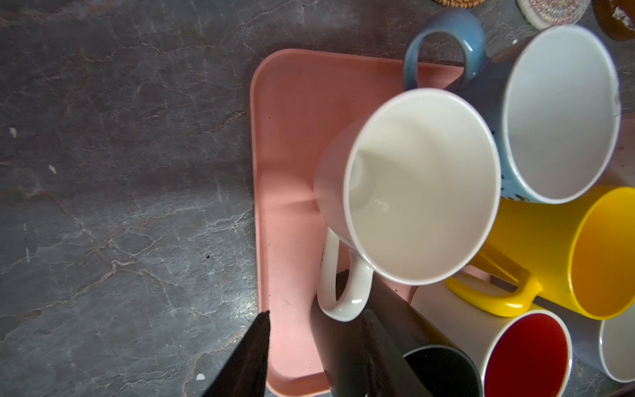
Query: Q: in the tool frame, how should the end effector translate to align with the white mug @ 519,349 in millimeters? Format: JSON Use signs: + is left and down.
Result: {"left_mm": -177, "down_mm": 109}
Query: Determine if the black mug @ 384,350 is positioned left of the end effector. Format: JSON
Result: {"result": false}
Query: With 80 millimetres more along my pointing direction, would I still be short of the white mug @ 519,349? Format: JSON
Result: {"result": false}
